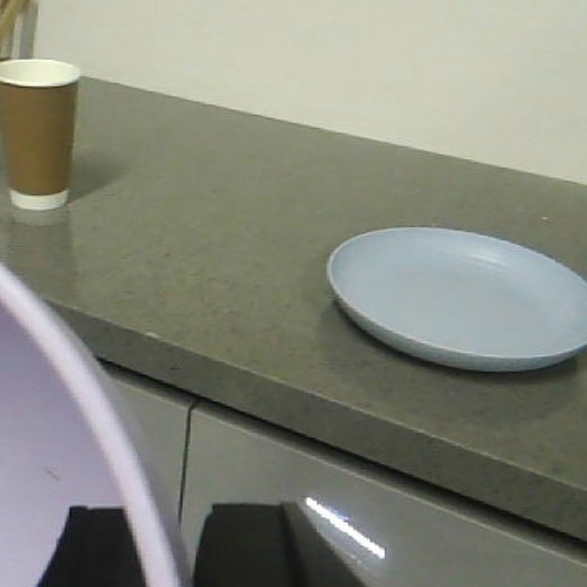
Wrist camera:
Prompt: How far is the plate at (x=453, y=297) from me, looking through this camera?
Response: 71.4 centimeters

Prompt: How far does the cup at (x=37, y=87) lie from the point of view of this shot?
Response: 76.3 centimeters

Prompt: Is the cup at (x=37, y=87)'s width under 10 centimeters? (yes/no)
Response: yes

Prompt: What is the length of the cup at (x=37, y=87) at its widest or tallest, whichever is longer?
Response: 15.2 centimeters

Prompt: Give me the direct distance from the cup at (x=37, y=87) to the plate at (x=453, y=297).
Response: 42.2 centimeters

